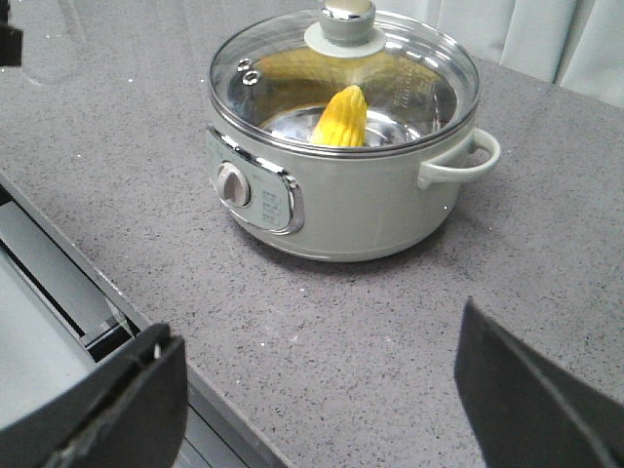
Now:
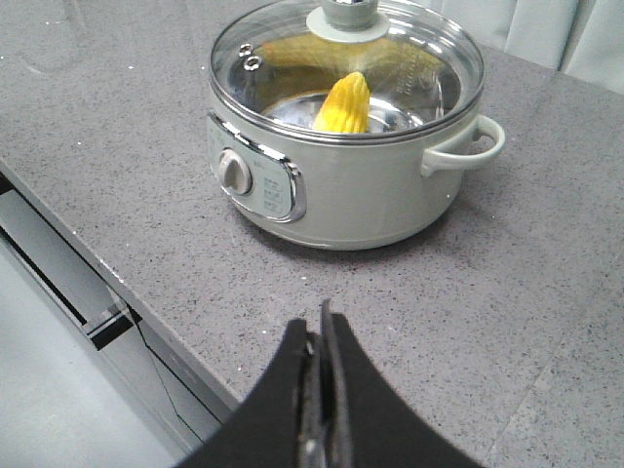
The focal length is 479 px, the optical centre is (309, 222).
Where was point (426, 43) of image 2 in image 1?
[422, 57]
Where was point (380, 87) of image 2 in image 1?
[377, 100]
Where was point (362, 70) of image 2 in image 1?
[359, 84]
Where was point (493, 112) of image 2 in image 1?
[489, 124]
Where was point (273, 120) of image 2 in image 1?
[271, 133]
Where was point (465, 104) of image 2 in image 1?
[461, 118]
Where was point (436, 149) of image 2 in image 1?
[432, 162]
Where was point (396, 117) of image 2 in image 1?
[393, 130]
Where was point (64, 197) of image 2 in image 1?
[64, 209]
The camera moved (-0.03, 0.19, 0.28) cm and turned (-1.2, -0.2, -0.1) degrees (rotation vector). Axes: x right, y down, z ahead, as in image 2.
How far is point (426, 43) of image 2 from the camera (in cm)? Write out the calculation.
Match in image 1: (422, 57)
Lens distortion: small
Without the rotation = (422, 57) rotated by (1.2, 0.2, 0.1) degrees = (425, 46)
Shift in y = 46 − 43 = 3 px, too small to triangulate
Depth by eye ≈ 46.6 cm
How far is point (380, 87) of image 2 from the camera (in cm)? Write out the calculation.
Match in image 1: (377, 100)
Lens distortion: small
Without the rotation = (377, 100) rotated by (1.2, 0.2, 0.1) degrees = (379, 89)
Shift in y = 89 − 87 = 2 px, too small to triangulate
Depth by eye ≈ 51.0 cm
